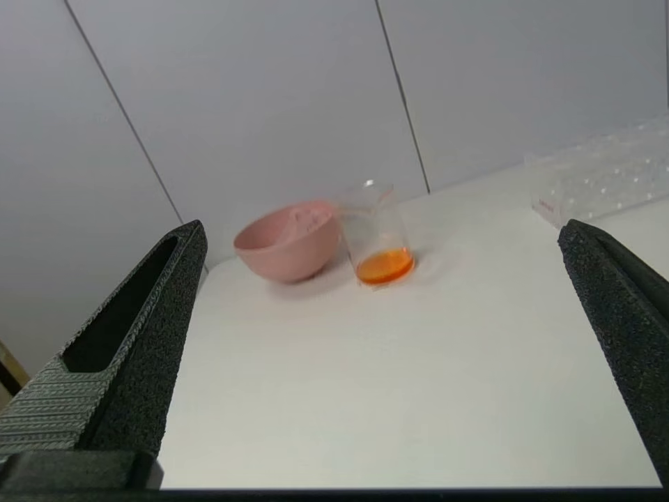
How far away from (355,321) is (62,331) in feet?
2.153

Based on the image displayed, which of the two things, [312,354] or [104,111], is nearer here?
[312,354]

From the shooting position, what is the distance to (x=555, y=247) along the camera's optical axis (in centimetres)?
46.0

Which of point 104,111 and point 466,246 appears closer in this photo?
point 466,246

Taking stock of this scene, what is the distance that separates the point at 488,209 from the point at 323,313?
0.835 feet

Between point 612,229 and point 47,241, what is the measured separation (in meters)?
0.828

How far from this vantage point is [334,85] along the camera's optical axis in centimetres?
66.0

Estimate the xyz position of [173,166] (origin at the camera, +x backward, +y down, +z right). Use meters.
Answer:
(-0.711, -0.133, -0.252)

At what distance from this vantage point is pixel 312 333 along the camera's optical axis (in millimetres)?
482

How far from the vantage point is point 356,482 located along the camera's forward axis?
0.313 m

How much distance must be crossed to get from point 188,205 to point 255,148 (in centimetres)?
14.9

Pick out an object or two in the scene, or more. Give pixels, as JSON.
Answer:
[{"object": "beaker", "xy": [376, 237]}]

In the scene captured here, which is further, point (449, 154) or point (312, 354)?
point (449, 154)

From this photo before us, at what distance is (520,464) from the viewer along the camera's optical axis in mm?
281

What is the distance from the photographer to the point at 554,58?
0.645 m

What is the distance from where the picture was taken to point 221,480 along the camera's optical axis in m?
0.356

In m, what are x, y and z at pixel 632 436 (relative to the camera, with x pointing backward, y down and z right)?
(-0.270, 0.114, 0.184)

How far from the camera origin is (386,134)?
2.279 ft
